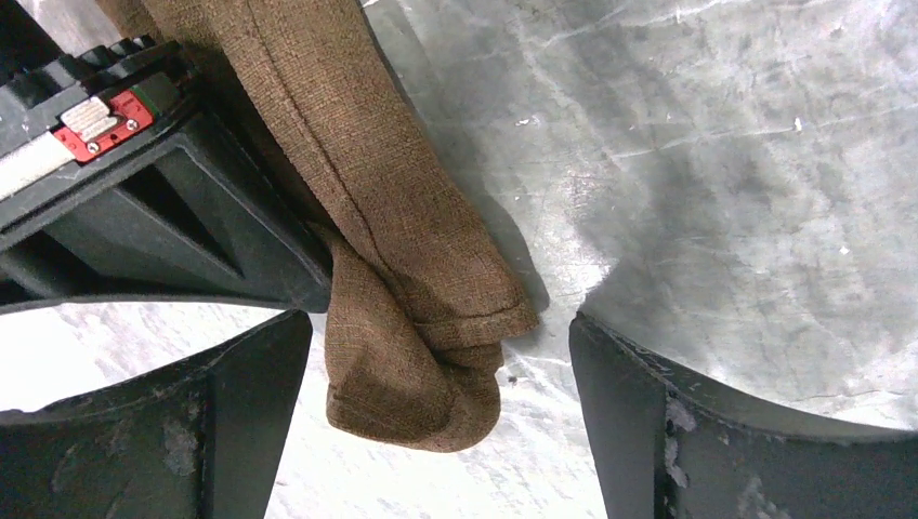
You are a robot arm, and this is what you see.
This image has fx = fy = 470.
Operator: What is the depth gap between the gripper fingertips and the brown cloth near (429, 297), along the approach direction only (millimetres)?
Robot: approx. 7 mm
